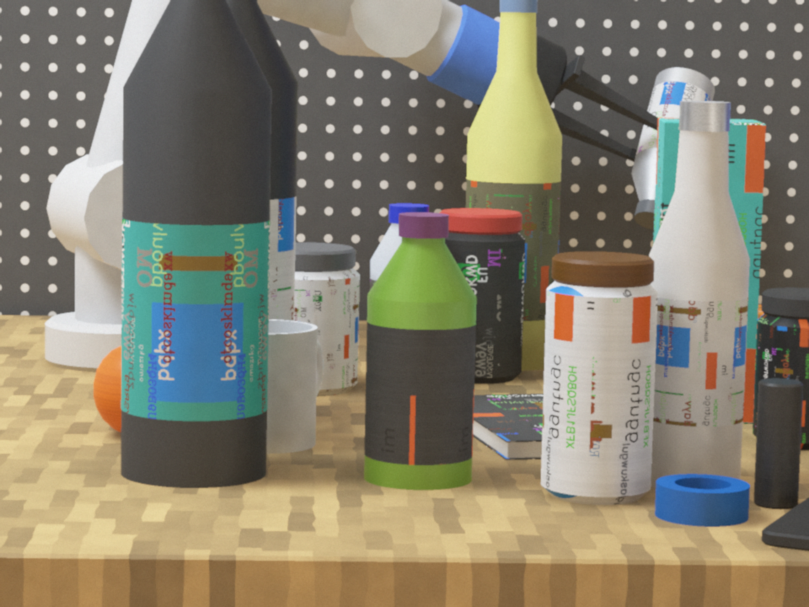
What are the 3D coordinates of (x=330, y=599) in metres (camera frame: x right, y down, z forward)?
(-0.038, 0.153, 1.142)

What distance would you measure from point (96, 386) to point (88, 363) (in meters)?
0.277

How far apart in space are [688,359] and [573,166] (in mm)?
757

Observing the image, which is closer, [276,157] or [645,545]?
[645,545]

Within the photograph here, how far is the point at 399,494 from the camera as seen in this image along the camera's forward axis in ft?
4.249

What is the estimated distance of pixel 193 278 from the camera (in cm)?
128.4

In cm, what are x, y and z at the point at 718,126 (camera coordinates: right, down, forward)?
(18.5, -10.4, 130.7)

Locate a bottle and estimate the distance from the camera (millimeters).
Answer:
(420,364), 1299 millimeters

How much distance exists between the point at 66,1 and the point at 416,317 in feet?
2.719

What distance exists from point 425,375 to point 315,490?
93 millimetres

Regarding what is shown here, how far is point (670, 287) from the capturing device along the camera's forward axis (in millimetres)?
1310

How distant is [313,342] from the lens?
1.421 metres

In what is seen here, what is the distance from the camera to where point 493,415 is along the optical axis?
1.494 m

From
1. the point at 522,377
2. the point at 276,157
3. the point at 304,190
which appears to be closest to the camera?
the point at 276,157

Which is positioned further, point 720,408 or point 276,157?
point 276,157

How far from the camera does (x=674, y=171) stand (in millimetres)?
1532

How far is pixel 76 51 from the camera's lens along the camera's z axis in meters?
2.014

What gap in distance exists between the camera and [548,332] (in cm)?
128.4
